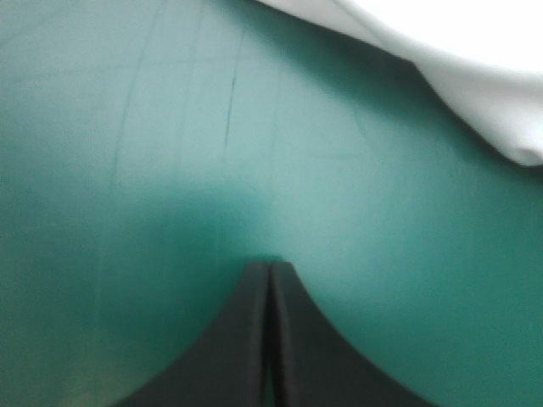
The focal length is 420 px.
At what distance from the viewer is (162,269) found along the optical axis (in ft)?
0.40

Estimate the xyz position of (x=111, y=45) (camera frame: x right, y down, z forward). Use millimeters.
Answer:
(-46, -41, 125)

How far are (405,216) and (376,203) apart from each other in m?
0.01

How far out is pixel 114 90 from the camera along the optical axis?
12.4 cm

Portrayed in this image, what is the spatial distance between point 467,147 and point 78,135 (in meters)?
0.12

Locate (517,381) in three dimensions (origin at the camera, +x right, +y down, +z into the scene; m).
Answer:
(0.077, 0.062, 0.132)

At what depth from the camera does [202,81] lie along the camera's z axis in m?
0.13

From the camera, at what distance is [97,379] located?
117 millimetres

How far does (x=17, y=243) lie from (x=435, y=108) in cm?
13.1

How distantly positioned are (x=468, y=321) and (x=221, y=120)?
0.323ft

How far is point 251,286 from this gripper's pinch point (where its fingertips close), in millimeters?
22

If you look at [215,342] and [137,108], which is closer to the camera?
[215,342]

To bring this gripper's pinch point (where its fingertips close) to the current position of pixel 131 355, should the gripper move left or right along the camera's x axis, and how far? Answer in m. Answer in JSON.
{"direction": "left", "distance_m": 0.040}

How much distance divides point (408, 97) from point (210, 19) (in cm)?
6.7

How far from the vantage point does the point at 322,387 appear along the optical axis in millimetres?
63

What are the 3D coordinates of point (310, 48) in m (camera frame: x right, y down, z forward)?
(0.013, -0.042, 0.133)

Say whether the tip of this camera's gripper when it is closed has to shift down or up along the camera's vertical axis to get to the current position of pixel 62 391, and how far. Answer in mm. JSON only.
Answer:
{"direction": "down", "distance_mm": 26}

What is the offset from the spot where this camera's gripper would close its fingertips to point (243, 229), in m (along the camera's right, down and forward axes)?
(-0.009, -0.018, 0.005)

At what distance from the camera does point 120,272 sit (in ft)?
0.39

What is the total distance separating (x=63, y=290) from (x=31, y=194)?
0.03 meters

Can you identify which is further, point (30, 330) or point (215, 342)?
point (30, 330)

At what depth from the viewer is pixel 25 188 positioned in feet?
0.39

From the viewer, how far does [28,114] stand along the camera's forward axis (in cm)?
12.1

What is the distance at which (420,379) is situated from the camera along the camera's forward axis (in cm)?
12.8

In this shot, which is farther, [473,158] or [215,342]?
[473,158]
